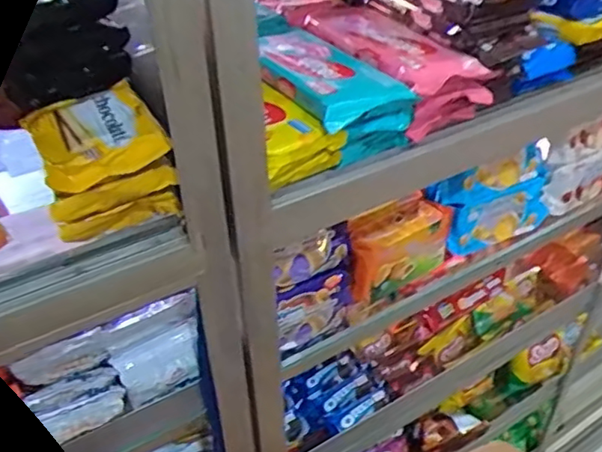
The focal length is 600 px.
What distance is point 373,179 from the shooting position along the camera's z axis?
1.935 feet

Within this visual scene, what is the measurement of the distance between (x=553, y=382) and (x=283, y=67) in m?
1.066

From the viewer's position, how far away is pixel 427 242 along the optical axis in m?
0.814

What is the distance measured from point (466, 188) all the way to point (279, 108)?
0.361 meters

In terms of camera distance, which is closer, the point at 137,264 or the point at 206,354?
the point at 137,264

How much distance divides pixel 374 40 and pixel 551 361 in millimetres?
946

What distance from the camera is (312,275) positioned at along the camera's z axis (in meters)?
0.712

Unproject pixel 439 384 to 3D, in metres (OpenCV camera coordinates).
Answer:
(0.230, 0.263, 0.991)

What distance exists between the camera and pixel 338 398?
96.3 cm

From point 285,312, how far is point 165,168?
285mm

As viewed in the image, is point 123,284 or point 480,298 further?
point 480,298

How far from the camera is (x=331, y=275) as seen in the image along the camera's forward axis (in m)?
0.724

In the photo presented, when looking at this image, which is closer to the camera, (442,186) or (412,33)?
(412,33)

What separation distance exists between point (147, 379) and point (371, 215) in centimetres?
36.8

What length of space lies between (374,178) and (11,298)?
1.114ft

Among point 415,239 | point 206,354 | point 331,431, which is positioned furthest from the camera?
point 331,431

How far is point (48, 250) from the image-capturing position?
48.9 cm

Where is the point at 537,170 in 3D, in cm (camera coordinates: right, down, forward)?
(35.0, -8.1, 88.5)

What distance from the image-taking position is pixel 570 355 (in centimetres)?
132.6

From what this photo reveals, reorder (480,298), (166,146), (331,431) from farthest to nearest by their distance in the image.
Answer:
(480,298)
(331,431)
(166,146)

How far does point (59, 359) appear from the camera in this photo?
63.8 centimetres

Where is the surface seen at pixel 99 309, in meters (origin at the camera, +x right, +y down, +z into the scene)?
(-0.162, 0.067, 0.483)

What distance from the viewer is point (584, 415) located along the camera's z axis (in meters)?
1.628
